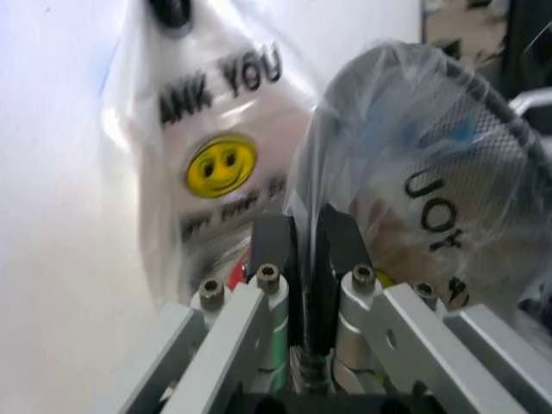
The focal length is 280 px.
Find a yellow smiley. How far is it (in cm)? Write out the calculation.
Location: (222, 164)
Opposite edges: (188, 187), (253, 144)
Size in the image = sqrt((253 - 188)^2 + (187 - 144)^2) = 78 px
Actual size: about 11.0 cm
Depth = focal length * actual size / size in the image = 280 * 11.0 / 78 = 39.5 cm
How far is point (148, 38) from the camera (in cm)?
34.3
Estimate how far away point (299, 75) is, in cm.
39.1
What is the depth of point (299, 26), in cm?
46.0
